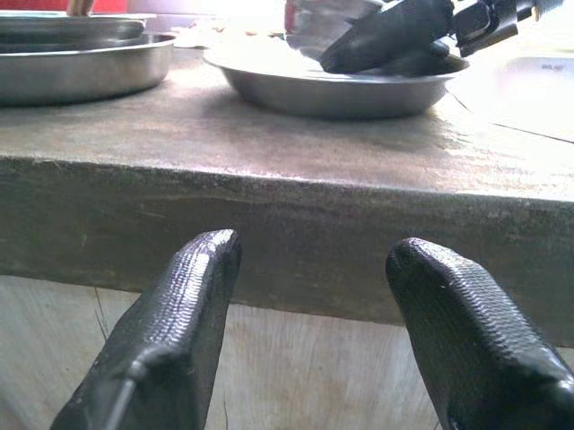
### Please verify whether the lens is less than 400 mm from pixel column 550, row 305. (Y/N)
Y.

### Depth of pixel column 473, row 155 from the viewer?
177 mm.

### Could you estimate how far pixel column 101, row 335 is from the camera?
271 mm.

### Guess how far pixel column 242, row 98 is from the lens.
263 mm.

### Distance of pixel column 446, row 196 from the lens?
143 mm.

